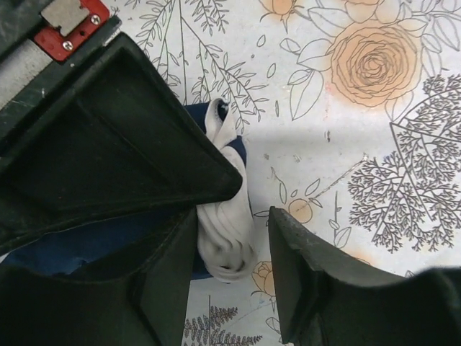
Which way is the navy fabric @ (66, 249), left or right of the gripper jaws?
Looks like left.
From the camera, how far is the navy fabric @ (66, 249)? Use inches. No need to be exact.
Around 6 inches.
